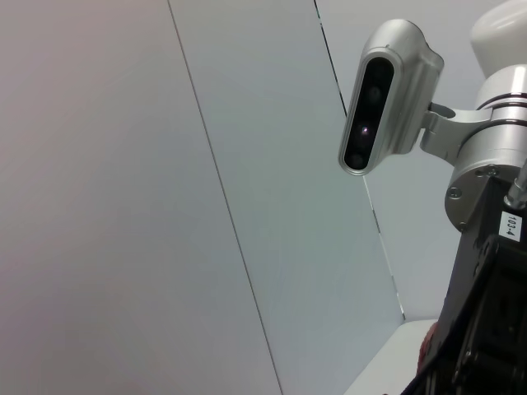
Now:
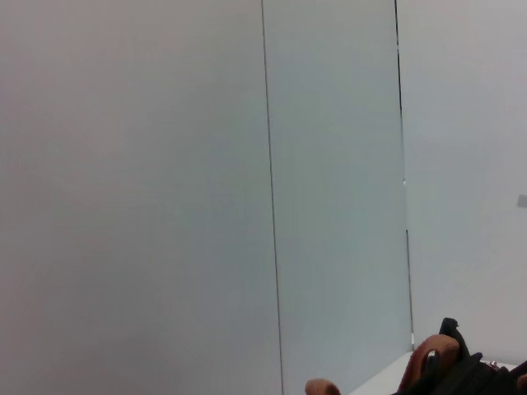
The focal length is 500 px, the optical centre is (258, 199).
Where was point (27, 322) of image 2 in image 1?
out of view
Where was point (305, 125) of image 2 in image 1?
[248, 127]
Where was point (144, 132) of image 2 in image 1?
[80, 177]
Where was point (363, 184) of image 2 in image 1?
[321, 170]
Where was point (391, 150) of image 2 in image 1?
[340, 130]
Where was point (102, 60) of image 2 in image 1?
[15, 114]
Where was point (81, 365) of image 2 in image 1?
out of view
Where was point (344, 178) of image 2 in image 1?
[300, 170]
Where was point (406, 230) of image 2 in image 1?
[373, 204]
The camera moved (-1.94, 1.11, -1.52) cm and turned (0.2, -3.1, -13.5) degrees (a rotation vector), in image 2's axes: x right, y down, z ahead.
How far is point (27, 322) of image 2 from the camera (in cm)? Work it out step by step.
Match in image 1: out of view, so can't triangulate
Depth ≈ 40.8 cm
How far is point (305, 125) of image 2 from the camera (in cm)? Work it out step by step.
Match in image 1: (248, 127)
Lens distortion: small
With the camera's turn undone = (248, 127) rotated by (-0.2, 3.1, 13.5) degrees = (292, 132)
Parallax in x = 292 - 305 = -13 px
Pixels from centre = 292 - 258 = 34 px
Depth = (focal length × move right - pixels from centre × move ahead) / parallax = (500 × (-1.94) - 34 × (-1.52)) / (-13) = (-970 - (-51.68)) / (-13) = -918.32 / (-13) = 70.6 cm
